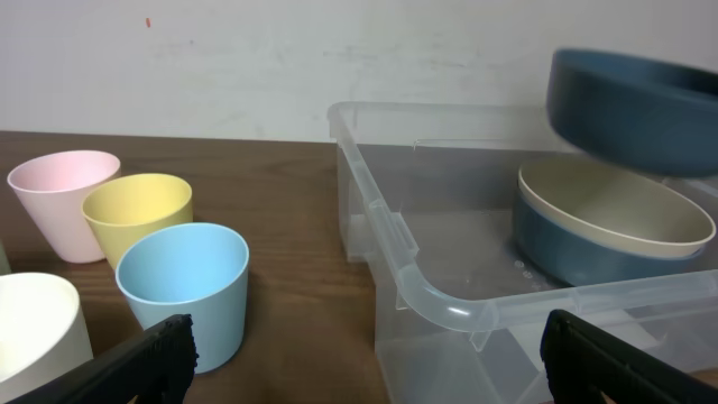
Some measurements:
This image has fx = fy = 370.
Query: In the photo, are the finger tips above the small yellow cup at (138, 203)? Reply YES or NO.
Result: NO
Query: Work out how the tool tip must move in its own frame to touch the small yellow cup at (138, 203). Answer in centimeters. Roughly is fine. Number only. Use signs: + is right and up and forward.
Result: -19, -7, 21
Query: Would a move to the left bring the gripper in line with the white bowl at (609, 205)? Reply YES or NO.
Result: NO
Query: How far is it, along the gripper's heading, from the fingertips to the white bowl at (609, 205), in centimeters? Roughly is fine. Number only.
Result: 30
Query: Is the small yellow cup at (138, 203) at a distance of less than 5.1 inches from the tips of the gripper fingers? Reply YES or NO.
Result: NO
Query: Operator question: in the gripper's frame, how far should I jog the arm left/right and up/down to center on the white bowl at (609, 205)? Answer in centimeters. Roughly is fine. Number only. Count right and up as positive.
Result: 29, -11
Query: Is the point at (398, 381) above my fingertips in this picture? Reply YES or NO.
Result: NO
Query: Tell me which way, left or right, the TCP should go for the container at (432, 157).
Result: right
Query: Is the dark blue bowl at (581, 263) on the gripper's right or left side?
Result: right
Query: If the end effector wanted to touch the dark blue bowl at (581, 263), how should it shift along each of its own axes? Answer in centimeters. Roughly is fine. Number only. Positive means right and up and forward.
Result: 21, -13, 21
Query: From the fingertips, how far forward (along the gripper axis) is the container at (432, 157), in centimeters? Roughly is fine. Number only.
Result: 33
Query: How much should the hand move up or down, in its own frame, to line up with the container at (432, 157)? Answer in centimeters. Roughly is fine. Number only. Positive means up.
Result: -6
